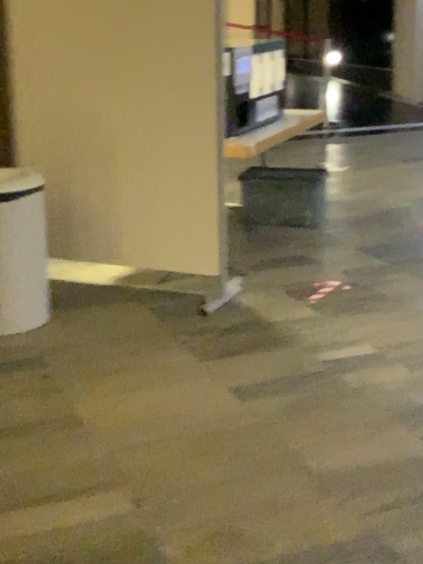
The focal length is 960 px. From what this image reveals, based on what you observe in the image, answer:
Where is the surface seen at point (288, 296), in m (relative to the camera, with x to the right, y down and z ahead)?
(0.40, 0.07, 4.99)

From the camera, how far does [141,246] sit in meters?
4.90

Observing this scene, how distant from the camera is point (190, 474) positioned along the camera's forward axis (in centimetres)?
323

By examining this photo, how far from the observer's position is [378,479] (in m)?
3.18

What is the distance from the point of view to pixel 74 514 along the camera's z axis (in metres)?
2.99

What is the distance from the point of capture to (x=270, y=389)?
388 centimetres

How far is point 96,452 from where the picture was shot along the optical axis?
339 cm

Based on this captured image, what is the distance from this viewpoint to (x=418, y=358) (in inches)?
164

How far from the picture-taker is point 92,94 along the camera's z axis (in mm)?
4805

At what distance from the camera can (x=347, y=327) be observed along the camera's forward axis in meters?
4.55

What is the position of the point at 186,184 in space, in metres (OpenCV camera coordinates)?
(-0.13, -0.49, 4.79)

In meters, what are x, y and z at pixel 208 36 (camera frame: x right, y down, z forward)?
(-0.01, -1.20, 4.60)
